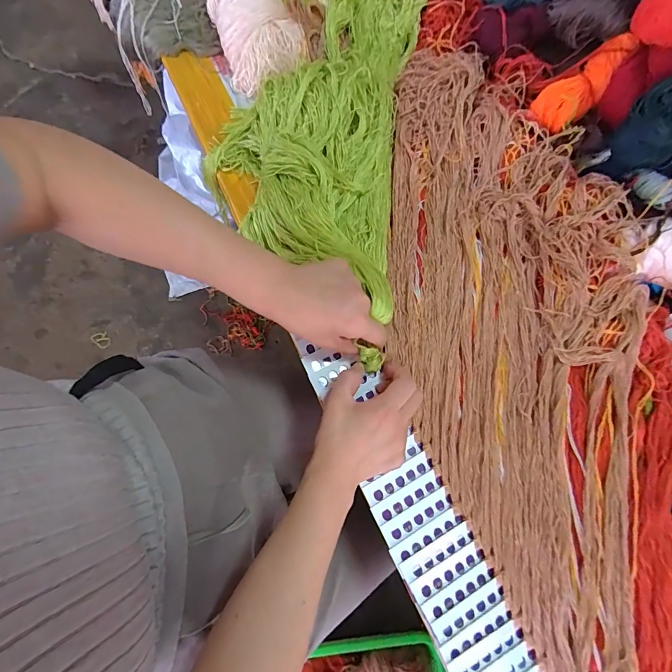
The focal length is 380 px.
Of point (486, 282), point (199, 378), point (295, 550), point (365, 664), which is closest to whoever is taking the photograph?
point (295, 550)

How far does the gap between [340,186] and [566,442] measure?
0.380 m

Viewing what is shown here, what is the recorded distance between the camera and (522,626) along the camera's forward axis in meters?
0.365

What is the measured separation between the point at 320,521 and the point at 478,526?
0.551ft

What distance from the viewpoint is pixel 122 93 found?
1269 mm

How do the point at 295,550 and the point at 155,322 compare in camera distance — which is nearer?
the point at 295,550

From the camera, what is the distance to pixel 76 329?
3.393 feet

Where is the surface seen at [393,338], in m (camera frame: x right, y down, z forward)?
(0.065, 0.002, 0.426)

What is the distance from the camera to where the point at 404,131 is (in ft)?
1.563

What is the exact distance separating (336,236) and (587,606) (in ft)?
1.467

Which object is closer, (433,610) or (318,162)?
(433,610)

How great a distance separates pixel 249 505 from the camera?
417 millimetres

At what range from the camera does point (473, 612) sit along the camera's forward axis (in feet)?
1.204

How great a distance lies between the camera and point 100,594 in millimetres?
220

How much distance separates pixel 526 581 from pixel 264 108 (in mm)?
602

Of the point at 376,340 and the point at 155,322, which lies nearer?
the point at 376,340

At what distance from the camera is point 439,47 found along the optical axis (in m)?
0.501

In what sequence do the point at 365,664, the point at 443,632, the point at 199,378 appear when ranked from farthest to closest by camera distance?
the point at 365,664 → the point at 199,378 → the point at 443,632

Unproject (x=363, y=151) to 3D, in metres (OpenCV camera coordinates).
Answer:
(0.034, -0.230, 0.472)

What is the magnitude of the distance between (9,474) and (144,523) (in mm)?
146

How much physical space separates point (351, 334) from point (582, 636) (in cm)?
35.9

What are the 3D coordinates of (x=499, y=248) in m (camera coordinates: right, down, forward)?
(0.189, -0.102, 0.439)

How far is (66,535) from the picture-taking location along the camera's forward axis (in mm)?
216
